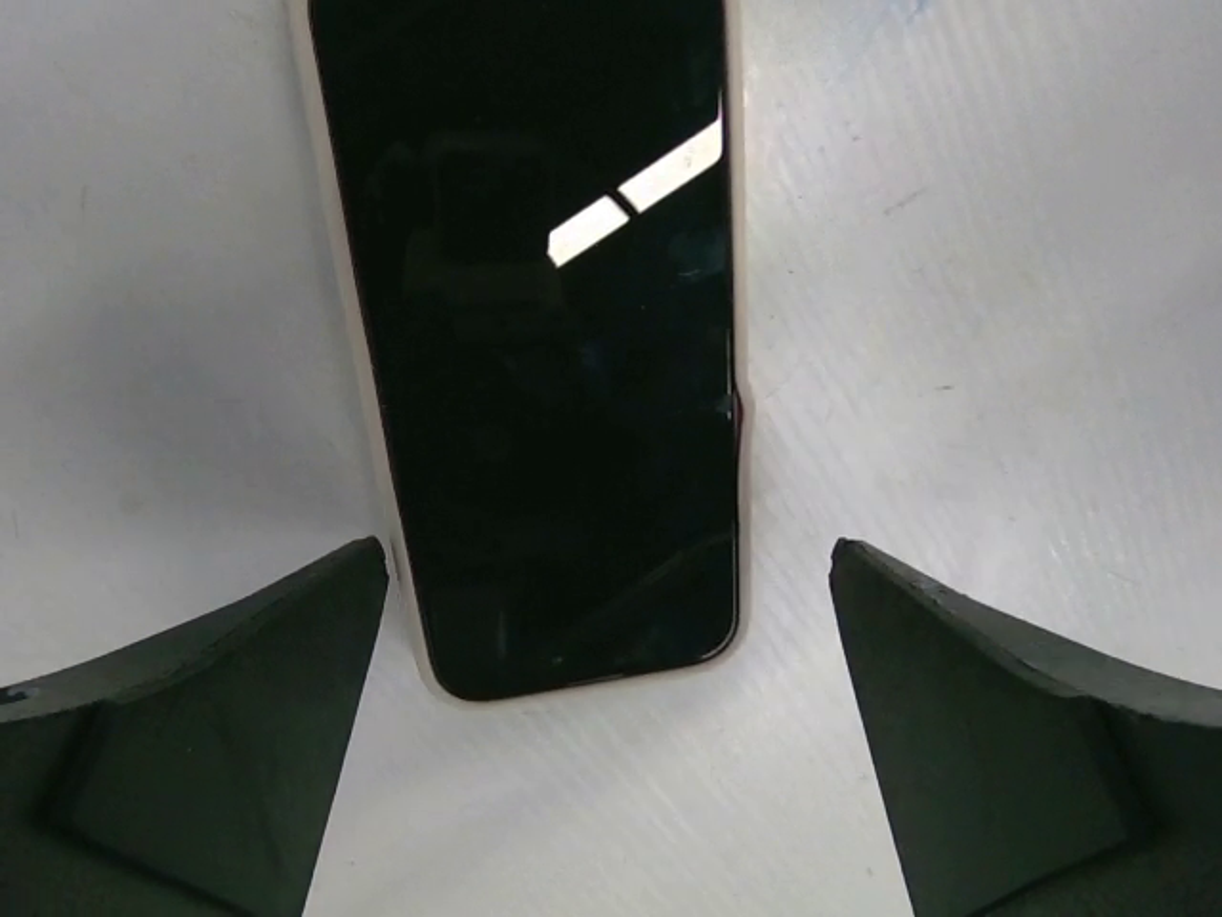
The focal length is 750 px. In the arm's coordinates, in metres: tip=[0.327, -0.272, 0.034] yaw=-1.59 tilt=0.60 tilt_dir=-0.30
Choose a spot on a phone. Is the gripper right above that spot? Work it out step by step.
Phone: pixel (527, 161)
Going straight down, the gripper lands at: (599, 538)
Gap right in the picture ≈ -0.011 m
Gap up in the picture ≈ 0.074 m
Picture right, in the arm's axes = (cos(yaw), sin(yaw)) = (cos(-1.59), sin(-1.59)) = (-0.019, -1.000)
Picture up, in the arm's axes = (-sin(yaw), cos(yaw)) = (1.000, -0.019)
Move = gap right × picture right + gap up × picture up = -0.011 × (-0.019, -1.000) + 0.074 × (1.000, -0.019) = (0.074, 0.010) m
New position = tip + move = (0.327, -0.272) + (0.074, 0.010) = (0.401, -0.262) m
Length of the move = √(0.074² + 0.010²) = 0.075 m
Lined up (within 0.02 m)? 0.075 ≥ 0.02, so no
